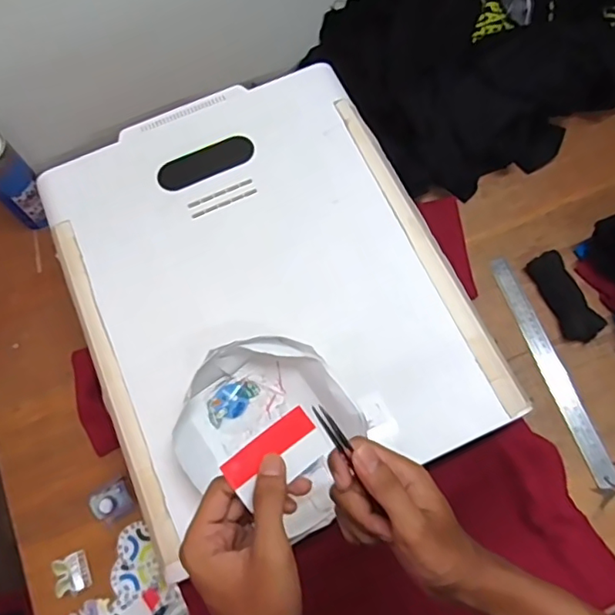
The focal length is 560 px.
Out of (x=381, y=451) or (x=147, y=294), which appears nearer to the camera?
(x=381, y=451)

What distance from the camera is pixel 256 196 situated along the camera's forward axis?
25.82 inches

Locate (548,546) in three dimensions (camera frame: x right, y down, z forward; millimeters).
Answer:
(278, 276, 640)

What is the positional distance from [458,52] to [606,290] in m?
0.407

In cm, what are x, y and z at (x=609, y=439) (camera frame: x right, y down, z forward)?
(38.1, 16.7, 70.0)

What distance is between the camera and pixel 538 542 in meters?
0.642

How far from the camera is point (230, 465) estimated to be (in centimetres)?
37.7

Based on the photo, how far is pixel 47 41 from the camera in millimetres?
759

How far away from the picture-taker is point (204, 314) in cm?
61.2

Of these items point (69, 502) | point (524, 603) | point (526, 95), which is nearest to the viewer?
point (524, 603)

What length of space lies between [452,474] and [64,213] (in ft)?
1.755

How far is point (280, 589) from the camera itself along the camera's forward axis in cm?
34.2

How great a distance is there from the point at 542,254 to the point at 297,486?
54.4 centimetres

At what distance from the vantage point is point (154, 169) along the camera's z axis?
0.673 m

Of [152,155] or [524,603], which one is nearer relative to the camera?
[524,603]

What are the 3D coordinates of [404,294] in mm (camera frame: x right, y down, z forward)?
(105, -15, 605)

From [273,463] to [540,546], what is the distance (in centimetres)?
42.9

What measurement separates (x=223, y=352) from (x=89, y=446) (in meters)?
0.299

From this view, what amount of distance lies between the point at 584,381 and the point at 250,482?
52.9 centimetres

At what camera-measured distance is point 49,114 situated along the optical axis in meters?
0.803

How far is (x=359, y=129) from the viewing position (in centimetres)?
68.3

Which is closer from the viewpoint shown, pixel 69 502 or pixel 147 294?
pixel 147 294

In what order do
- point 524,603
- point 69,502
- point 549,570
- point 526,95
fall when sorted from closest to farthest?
point 524,603, point 549,570, point 69,502, point 526,95
